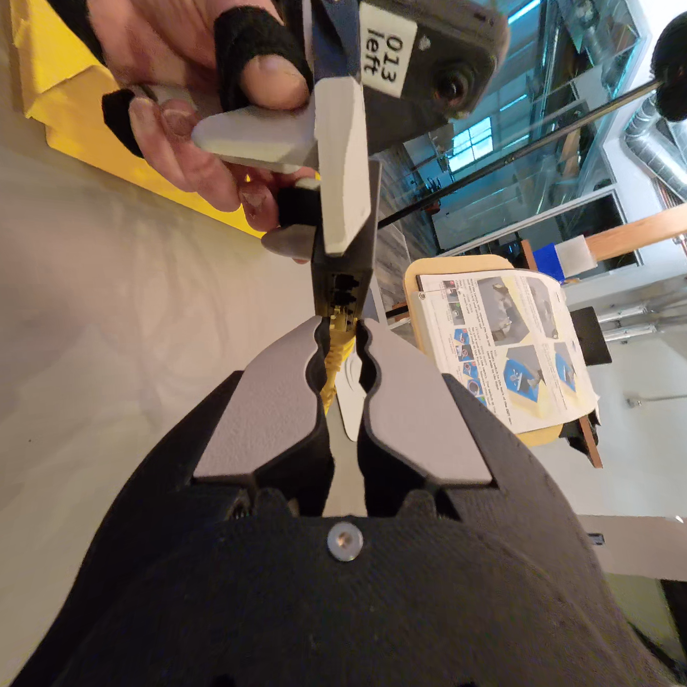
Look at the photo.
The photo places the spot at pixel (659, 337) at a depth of 345.2 cm.
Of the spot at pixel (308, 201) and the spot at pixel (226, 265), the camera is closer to the spot at pixel (308, 201).
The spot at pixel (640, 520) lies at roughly 464.1 cm from the camera.
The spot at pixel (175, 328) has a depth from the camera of 28.8 cm.
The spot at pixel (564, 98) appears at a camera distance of 372.3 cm.
